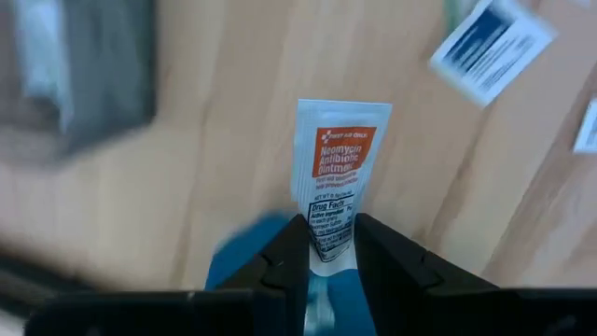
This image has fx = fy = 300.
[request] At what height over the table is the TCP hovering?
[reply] 4.5 in
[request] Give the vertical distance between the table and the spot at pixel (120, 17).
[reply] 1.6 in
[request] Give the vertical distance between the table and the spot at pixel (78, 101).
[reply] 3.0 in
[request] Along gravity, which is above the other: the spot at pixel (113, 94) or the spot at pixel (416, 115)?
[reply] The spot at pixel (113, 94)
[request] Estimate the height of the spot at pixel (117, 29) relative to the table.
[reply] 1.7 in
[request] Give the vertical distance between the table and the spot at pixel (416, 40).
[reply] 0.0 in
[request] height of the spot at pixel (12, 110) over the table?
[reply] 1.8 in
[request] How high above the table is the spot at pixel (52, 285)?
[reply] 0.6 in
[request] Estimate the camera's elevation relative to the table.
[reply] 8.4 in
